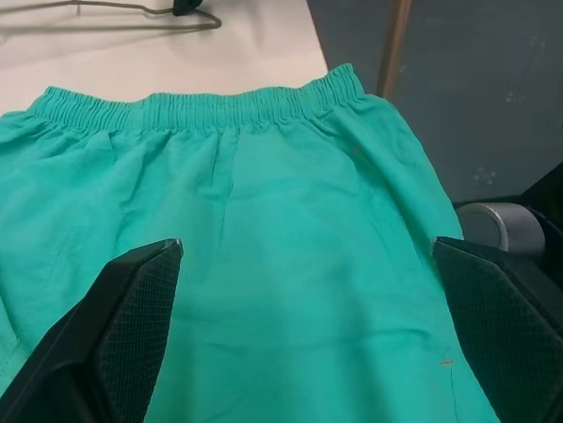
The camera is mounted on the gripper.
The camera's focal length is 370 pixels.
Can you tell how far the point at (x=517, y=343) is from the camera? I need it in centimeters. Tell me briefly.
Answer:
6.8 centimetres from the camera.
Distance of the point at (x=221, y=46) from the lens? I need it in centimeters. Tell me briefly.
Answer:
Somewhere near 32.9 centimetres.
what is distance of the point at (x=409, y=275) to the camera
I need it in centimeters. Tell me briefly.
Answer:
Close to 19.2 centimetres.
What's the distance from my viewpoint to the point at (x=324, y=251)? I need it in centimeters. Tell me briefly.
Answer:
About 18.7 centimetres.
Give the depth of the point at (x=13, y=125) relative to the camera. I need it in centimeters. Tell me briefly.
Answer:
About 25.8 centimetres.
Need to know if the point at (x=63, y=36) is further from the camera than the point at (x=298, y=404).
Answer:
Yes
